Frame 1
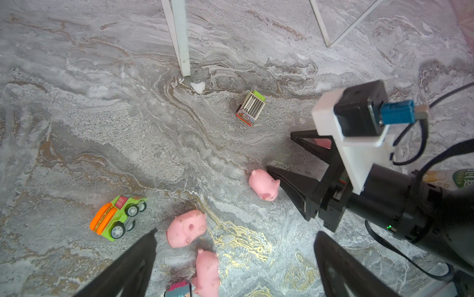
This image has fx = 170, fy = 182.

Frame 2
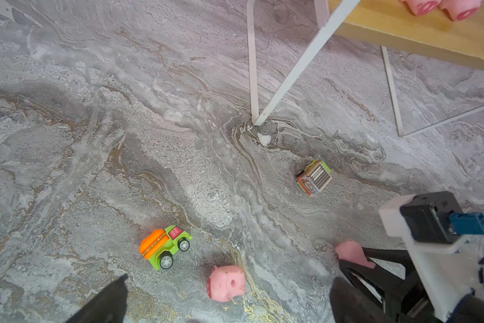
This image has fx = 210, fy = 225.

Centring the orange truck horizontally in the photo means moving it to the right.
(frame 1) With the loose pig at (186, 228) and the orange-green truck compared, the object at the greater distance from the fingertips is the orange-green truck.
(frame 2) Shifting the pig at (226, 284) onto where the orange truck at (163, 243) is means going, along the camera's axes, 0.065 metres to the left, 0.040 metres up and 0.002 metres back.
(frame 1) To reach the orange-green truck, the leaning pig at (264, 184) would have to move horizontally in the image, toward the left.
